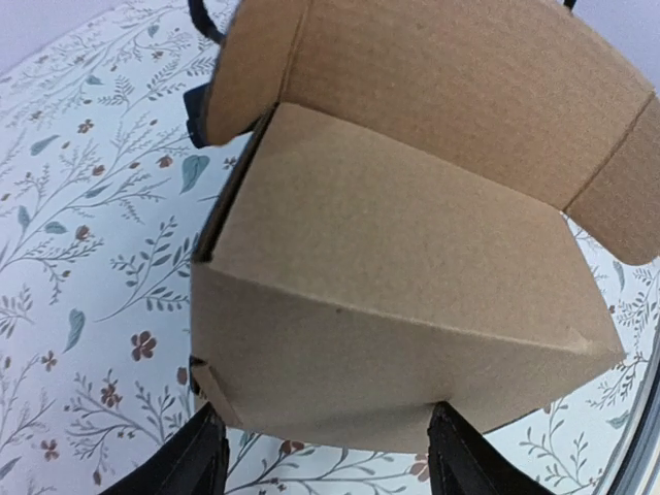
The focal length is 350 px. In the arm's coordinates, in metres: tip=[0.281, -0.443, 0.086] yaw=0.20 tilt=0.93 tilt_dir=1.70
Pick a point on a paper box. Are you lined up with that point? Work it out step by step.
Paper box: pixel (390, 267)
Where the gripper would land if lowered straight down: (325, 422)
Gap right in the image ~ 0.008 m
Gap up in the image ~ 0.031 m
Image right, in the arm's axes = (cos(yaw), sin(yaw)) = (cos(0.20), sin(0.20)) = (0.980, 0.199)
Image up, in the arm's axes = (-sin(yaw), cos(yaw)) = (-0.199, 0.980)
Move = gap right * image right + gap up * image up = 0.008 * (0.980, 0.199) + 0.031 * (-0.199, 0.980) = (0.002, 0.032) m
Target = tip + move = (0.281, -0.443) + (0.002, 0.032) = (0.283, -0.411) m
Length of the move = sqrt(0.002**2 + 0.032**2) = 0.032 m
Lined up (within 0.02 m)? 0.032 >= 0.02, so no
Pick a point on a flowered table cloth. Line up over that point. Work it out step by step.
Flowered table cloth: pixel (108, 191)
Where the gripper would land if lowered straight down: (325, 422)
Gap right in the image ~ -0.150 m
Gap up in the image ~ 0.136 m
Image right, in the arm's axes = (cos(yaw), sin(yaw)) = (cos(0.20), sin(0.20)) = (0.980, 0.199)
Image up, in the arm's axes = (-sin(yaw), cos(yaw)) = (-0.199, 0.980)
Move = gap right * image right + gap up * image up = -0.150 * (0.980, 0.199) + 0.136 * (-0.199, 0.980) = (-0.174, 0.103) m
Target = tip + move = (0.281, -0.443) + (-0.174, 0.103) = (0.107, -0.340) m
Length of the move = sqrt((-0.174)**2 + 0.103**2) = 0.202 m
Lined up to begin with (within 0.02 m)? 0.202 >= 0.02, so no
